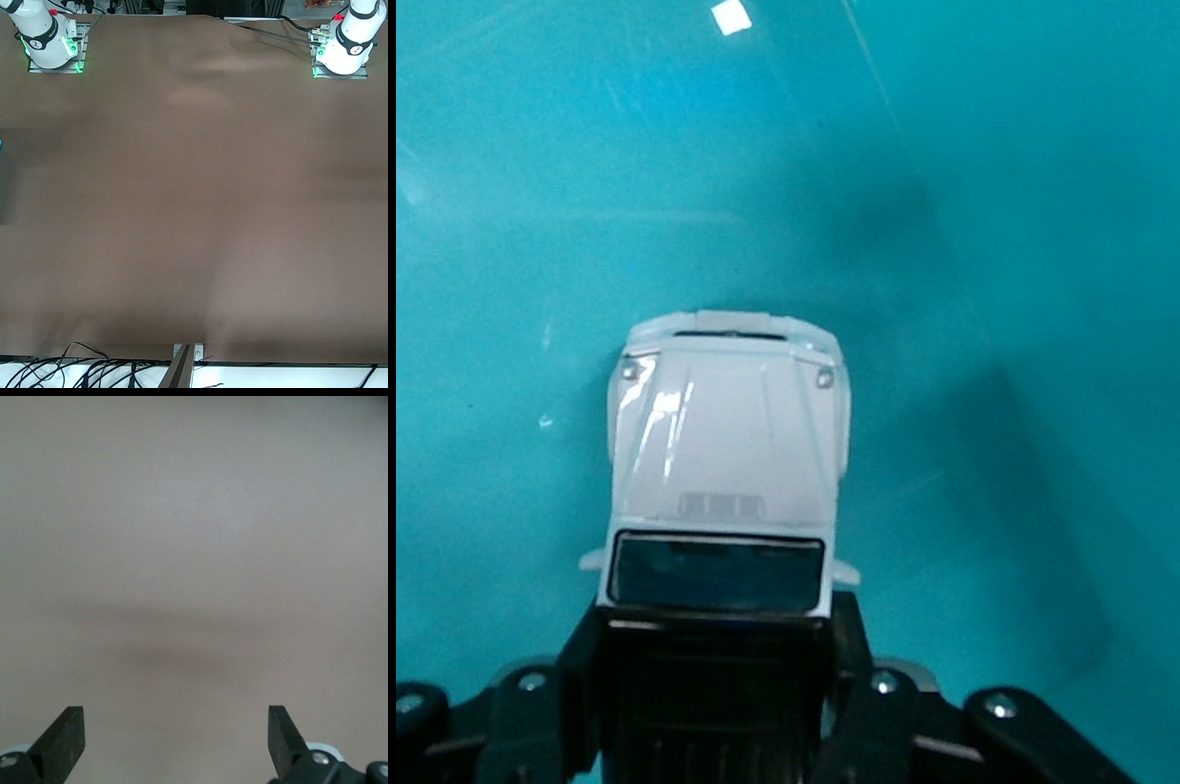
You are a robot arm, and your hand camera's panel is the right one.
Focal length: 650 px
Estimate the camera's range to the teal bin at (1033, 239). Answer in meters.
0.15 m
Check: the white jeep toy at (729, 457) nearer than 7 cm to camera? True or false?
false
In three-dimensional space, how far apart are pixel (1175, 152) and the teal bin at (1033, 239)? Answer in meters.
0.04 m
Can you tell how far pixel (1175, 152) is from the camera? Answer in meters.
0.11 m
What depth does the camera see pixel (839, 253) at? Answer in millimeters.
169 mm
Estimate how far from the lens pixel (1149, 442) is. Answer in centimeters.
15 cm
